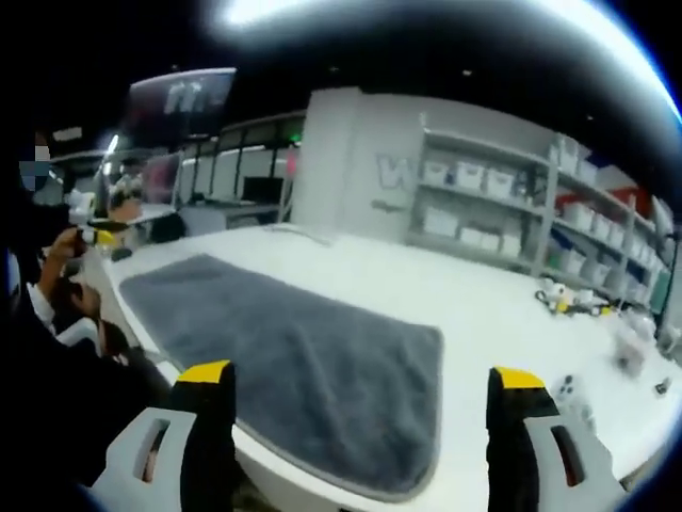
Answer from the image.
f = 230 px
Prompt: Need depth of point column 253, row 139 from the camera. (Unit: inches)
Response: Close to 143.7 in.

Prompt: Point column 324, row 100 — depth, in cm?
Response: I'd estimate 253.3 cm.

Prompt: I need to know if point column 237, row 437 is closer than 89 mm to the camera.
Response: no

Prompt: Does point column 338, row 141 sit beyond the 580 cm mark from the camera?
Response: no

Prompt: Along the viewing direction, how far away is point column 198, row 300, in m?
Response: I'd estimate 0.368 m.

